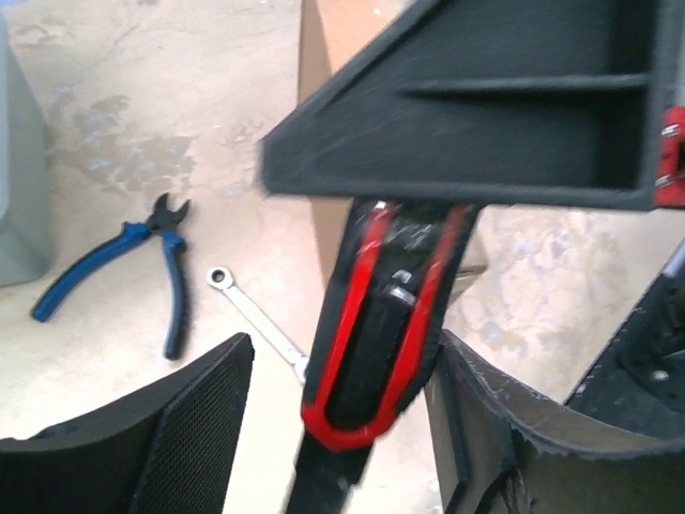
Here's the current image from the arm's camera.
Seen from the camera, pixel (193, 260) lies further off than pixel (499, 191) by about 32.8 cm.
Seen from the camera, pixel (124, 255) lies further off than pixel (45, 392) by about 5.5 cm.
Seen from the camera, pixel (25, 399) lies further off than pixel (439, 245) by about 24.4 cm.
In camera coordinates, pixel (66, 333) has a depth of 37.9 cm.
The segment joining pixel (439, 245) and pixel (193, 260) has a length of 34.5 cm.
